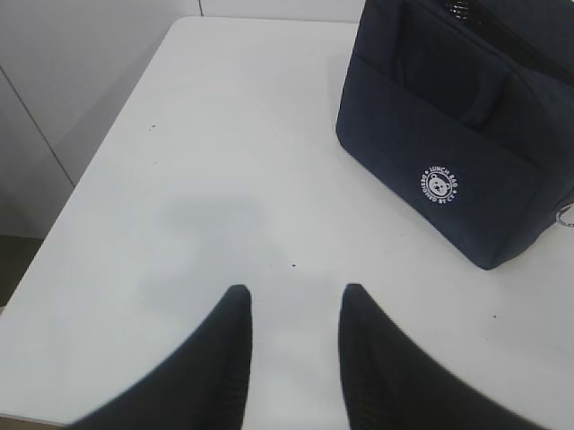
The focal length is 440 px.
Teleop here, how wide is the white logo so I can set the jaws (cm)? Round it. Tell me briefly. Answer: The white logo: about 3cm.
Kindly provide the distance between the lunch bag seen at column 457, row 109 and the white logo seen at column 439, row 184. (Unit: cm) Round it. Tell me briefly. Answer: approx 6cm
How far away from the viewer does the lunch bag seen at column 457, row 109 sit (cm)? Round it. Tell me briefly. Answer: Its depth is about 32cm.
